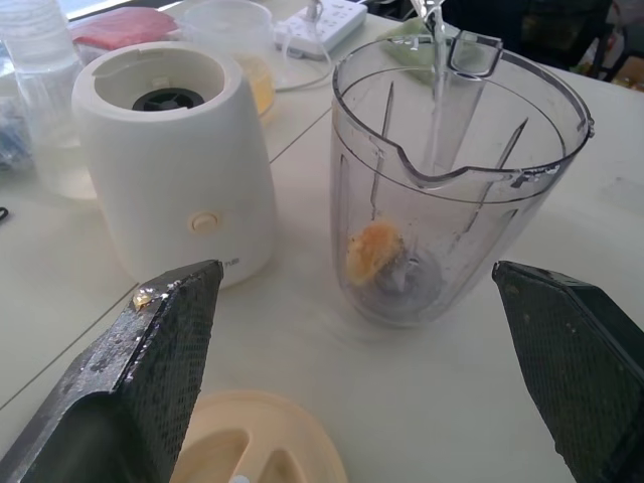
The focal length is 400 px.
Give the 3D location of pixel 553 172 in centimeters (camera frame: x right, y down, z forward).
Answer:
(9.5, -2.9, 16.1)

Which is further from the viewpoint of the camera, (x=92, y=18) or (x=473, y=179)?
(x=92, y=18)

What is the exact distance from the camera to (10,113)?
0.37m

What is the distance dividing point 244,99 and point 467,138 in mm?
149

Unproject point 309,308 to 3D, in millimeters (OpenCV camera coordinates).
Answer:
(-10, 53, 321)

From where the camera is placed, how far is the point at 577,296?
0.07m

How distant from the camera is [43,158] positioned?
13.75 inches

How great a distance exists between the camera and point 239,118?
25.1cm

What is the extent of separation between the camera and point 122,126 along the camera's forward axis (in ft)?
0.73

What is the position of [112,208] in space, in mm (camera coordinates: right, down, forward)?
(-142, -23, 266)

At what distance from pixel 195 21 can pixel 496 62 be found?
33.5 centimetres

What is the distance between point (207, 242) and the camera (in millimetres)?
282

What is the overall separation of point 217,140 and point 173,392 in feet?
0.65

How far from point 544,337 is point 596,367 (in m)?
0.01

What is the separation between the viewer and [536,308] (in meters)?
0.08

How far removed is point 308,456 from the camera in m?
0.23

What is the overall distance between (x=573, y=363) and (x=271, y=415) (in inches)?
8.16

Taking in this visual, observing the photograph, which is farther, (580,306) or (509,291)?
(509,291)

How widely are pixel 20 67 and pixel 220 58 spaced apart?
0.623ft

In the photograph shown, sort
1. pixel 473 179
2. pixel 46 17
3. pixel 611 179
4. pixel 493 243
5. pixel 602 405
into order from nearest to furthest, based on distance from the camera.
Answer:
pixel 602 405, pixel 473 179, pixel 493 243, pixel 46 17, pixel 611 179

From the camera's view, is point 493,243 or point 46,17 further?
point 46,17

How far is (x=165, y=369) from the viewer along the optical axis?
66 millimetres

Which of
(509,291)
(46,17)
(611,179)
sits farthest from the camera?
(611,179)
